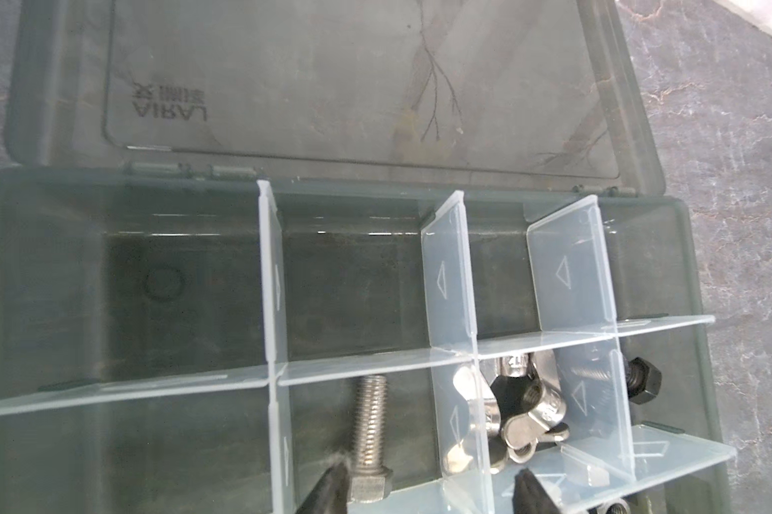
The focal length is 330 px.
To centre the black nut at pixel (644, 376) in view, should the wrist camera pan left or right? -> right
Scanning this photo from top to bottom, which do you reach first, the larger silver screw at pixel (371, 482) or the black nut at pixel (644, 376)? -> the black nut
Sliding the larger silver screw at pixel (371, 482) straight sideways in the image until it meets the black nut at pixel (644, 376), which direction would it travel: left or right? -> right
